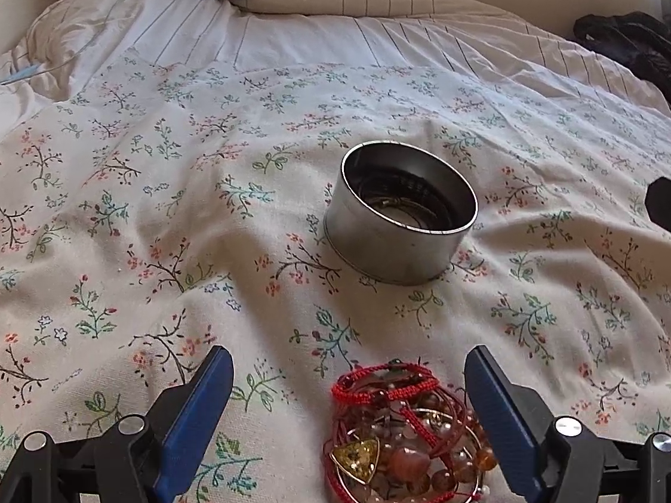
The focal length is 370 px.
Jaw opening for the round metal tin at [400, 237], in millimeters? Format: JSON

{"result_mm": 87}

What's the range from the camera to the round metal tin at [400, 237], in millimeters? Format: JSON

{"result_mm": 213}

